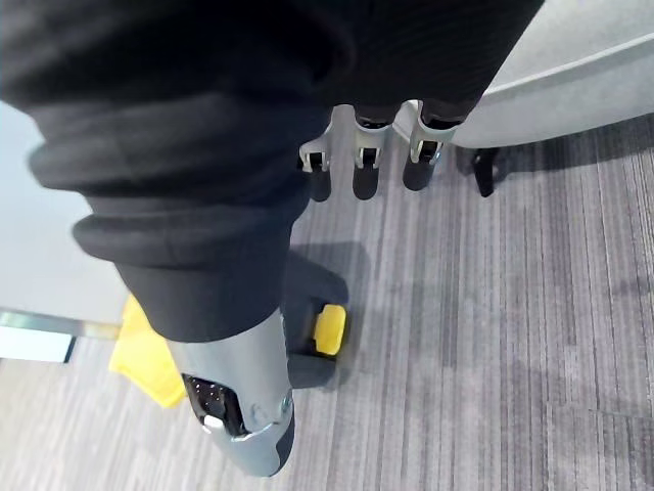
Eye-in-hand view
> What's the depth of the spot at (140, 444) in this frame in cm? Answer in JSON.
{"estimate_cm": 120.3}
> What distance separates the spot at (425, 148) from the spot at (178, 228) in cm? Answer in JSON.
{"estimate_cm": 12.4}
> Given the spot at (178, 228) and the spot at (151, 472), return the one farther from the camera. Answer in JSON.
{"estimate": "spot at (151, 472)"}
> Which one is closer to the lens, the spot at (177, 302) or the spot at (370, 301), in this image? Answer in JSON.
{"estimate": "spot at (177, 302)"}
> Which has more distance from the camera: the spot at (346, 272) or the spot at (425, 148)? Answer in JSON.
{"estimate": "spot at (346, 272)"}
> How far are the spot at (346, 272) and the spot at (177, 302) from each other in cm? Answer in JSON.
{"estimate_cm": 76.3}
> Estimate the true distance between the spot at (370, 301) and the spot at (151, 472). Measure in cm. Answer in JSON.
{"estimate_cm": 103.4}
